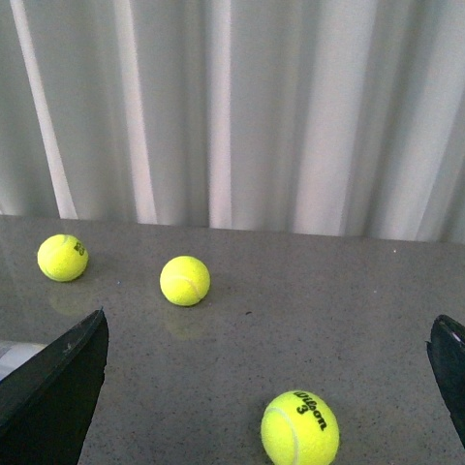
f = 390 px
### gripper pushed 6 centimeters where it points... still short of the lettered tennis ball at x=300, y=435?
Yes.

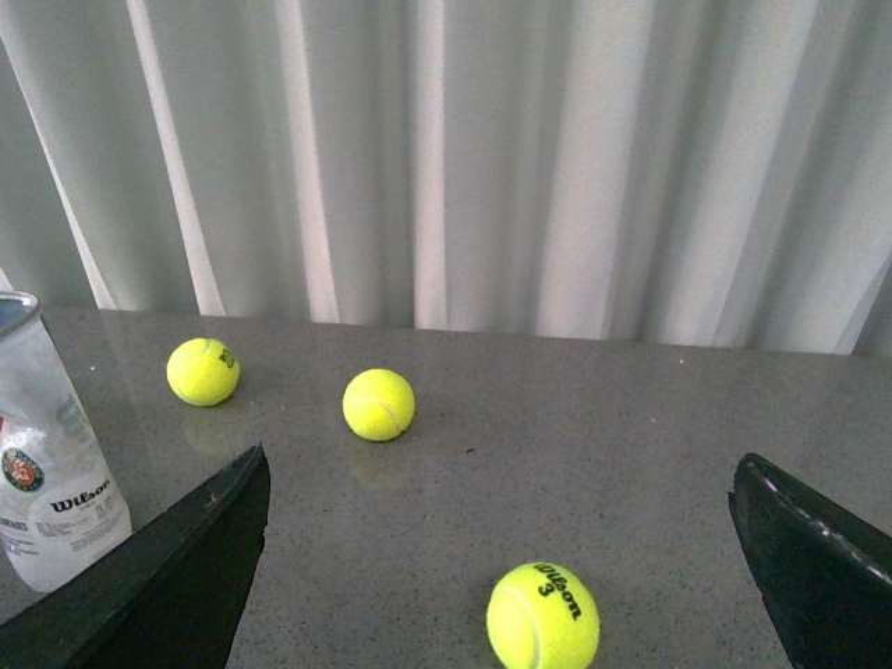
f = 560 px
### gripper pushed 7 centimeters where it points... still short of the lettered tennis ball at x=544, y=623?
Yes.

